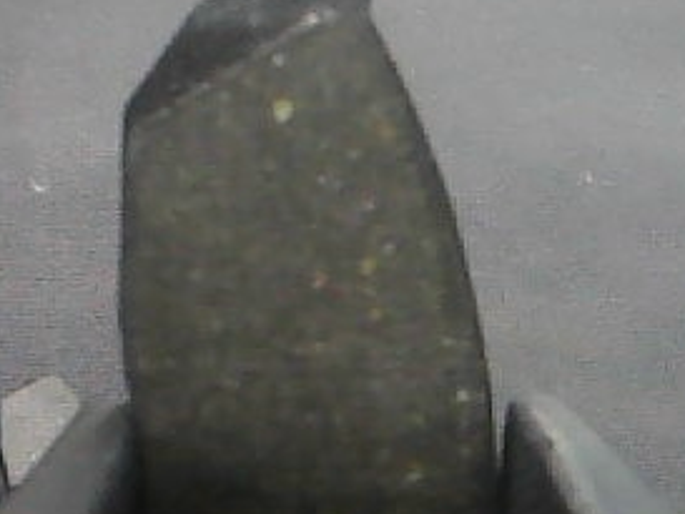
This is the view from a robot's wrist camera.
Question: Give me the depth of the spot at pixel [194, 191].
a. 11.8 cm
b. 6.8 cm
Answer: a. 11.8 cm

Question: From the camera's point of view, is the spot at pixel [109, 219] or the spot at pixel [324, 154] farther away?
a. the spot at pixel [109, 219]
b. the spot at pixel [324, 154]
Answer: a. the spot at pixel [109, 219]

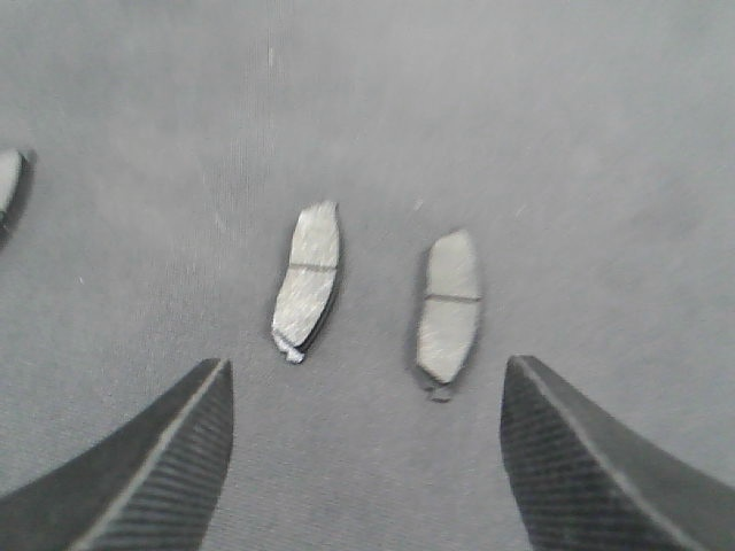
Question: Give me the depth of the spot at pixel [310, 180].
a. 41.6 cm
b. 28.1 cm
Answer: a. 41.6 cm

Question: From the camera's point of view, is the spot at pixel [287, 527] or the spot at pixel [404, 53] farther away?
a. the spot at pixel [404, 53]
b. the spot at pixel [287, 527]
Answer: a. the spot at pixel [404, 53]

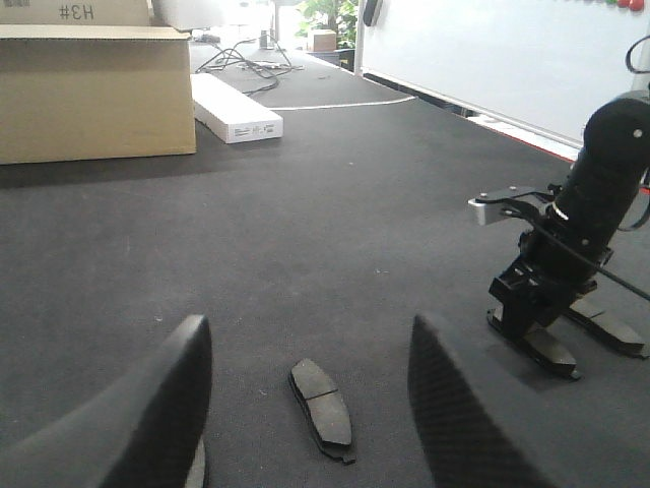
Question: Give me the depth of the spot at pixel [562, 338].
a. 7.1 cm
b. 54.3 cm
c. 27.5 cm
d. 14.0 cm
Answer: b. 54.3 cm

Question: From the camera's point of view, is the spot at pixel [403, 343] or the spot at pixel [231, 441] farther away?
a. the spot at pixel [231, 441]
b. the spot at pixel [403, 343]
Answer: b. the spot at pixel [403, 343]

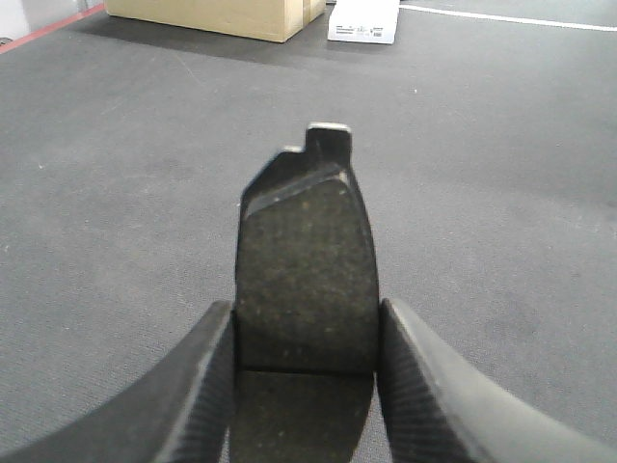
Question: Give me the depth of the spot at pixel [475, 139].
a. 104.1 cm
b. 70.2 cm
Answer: b. 70.2 cm

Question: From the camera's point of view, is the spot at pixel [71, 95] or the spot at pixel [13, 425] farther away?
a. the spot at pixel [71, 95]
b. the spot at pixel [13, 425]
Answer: a. the spot at pixel [71, 95]

